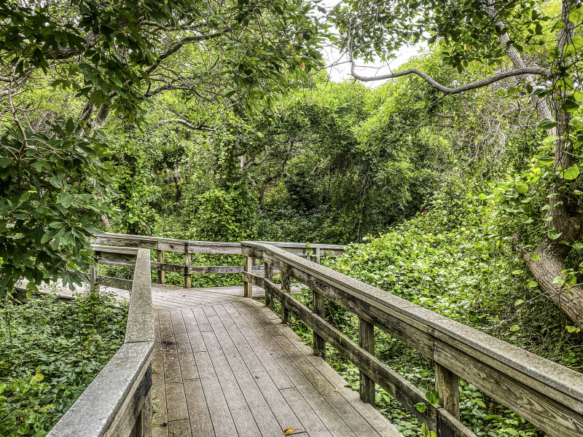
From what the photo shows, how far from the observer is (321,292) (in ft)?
11.6

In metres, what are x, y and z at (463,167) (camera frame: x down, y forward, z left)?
(-1.25, 8.92, -4.25)

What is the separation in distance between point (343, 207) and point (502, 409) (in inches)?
452

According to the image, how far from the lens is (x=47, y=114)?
761cm

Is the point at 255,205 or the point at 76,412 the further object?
the point at 255,205

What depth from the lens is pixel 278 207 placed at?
1709 centimetres

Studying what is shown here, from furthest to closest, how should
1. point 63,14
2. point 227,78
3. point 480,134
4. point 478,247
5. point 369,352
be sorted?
1. point 480,134
2. point 227,78
3. point 63,14
4. point 478,247
5. point 369,352

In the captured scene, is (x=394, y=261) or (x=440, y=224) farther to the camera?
(x=440, y=224)

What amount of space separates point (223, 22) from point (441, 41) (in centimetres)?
243

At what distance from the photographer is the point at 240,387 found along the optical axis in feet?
10.3

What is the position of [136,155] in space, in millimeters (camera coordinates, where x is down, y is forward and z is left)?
(-1807, 10328, 4440)

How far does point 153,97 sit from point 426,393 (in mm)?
8738

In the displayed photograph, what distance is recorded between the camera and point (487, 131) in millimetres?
8008

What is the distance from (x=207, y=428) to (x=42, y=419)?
4.02ft

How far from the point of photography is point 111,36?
260 cm

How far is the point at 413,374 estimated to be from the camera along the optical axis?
143 inches

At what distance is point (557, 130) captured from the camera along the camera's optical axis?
300 cm

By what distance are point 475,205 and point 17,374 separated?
8.28 metres

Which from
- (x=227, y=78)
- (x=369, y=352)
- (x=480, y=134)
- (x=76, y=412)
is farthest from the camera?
(x=480, y=134)

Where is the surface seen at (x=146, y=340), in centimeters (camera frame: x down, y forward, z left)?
(68, 200, 80)

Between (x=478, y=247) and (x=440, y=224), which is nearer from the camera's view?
(x=478, y=247)

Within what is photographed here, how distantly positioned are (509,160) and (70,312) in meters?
8.50

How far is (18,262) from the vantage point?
7.73 feet
